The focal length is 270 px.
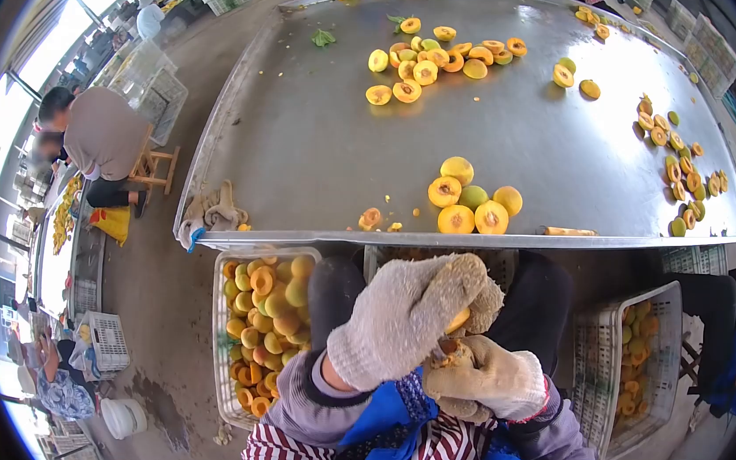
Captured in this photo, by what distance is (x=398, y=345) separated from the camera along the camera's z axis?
6.04 inches

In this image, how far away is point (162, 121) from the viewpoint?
1.49 meters

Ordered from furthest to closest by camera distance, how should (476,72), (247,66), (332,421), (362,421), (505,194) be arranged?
1. (247,66)
2. (476,72)
3. (505,194)
4. (362,421)
5. (332,421)

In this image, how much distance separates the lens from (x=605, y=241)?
14.44 inches

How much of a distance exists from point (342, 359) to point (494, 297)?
11.6 centimetres

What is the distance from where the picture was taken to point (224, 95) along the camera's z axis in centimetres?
70.8

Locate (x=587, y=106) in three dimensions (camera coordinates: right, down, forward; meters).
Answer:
(0.585, -0.336, 0.489)

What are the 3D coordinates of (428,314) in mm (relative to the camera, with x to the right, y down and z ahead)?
(36, 50, 153)

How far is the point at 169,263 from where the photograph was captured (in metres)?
1.11

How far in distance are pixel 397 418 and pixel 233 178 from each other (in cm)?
65.0

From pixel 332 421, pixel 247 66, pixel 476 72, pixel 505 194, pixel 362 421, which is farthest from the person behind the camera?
pixel 247 66

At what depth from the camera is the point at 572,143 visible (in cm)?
47.8

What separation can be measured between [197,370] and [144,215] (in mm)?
1029

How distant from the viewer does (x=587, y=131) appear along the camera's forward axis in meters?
0.48

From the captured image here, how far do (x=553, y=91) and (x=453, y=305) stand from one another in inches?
27.78

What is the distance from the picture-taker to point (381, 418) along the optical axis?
32.3 centimetres

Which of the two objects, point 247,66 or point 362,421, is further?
point 247,66

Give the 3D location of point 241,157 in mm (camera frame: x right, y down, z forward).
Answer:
(-339, -193, 653)

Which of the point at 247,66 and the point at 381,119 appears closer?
the point at 381,119

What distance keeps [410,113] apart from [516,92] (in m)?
0.28

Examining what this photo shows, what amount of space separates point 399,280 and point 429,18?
92.7cm

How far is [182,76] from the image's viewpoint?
5.639 feet

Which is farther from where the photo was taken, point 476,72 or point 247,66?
point 247,66
